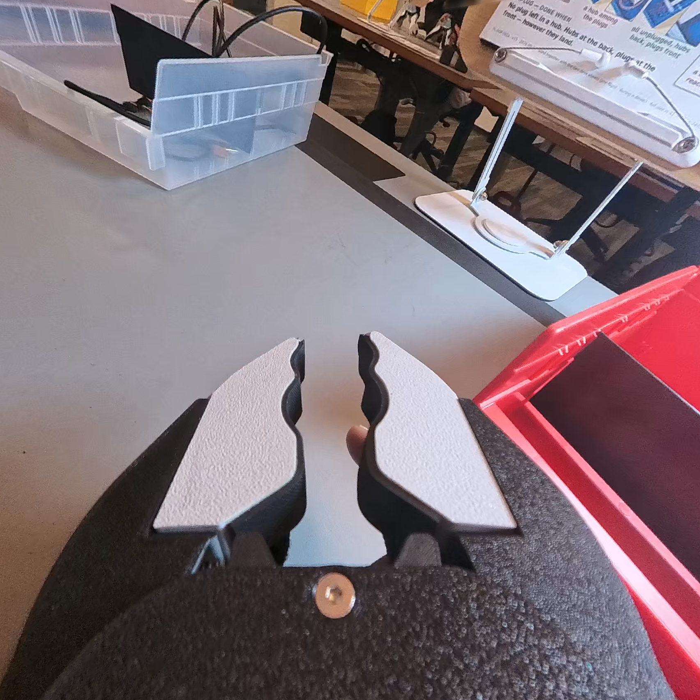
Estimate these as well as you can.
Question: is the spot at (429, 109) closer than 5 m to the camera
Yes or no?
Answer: Yes.

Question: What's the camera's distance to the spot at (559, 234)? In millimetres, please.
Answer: Approximately 2158 mm.

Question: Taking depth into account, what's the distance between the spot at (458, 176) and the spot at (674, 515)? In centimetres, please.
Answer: 322.6 cm or so.

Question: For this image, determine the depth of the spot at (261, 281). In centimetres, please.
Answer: Approximately 27.7 cm.

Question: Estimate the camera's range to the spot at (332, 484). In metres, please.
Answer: That's 0.184 m.

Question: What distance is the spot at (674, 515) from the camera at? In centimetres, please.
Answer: The spot at (674, 515) sits about 21.1 cm away.

